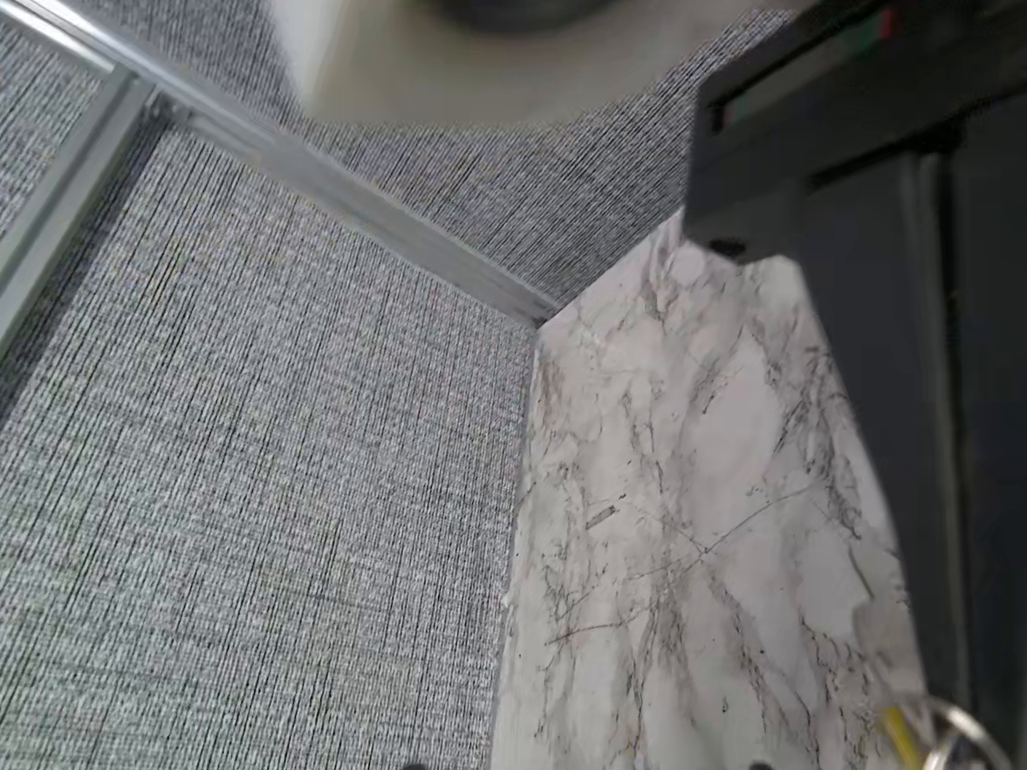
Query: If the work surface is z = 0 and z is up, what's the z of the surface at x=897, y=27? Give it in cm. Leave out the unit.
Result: 27.0
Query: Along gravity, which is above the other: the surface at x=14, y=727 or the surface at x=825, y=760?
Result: surface at x=14, y=727
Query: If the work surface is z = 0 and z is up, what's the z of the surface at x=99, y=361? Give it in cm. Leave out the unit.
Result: 39.8
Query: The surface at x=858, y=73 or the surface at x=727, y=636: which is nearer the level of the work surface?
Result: surface at x=727, y=636
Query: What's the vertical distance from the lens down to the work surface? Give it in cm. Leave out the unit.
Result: 32.6
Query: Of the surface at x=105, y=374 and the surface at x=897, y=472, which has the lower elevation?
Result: surface at x=897, y=472
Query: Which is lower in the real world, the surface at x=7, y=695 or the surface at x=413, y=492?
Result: surface at x=413, y=492
